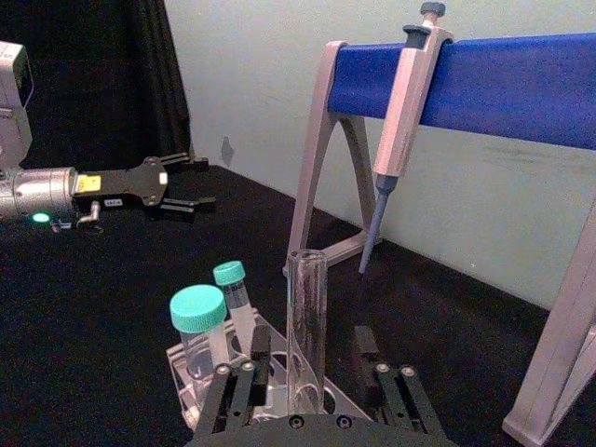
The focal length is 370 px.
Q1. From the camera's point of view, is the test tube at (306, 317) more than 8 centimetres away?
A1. yes

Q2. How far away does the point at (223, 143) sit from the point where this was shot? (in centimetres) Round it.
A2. 92 centimetres

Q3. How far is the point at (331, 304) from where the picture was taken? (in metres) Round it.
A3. 0.42 metres

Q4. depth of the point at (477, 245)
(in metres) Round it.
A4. 0.45 metres

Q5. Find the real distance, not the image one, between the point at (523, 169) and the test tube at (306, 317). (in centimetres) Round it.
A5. 35 centimetres

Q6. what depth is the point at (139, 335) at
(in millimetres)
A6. 394 millimetres

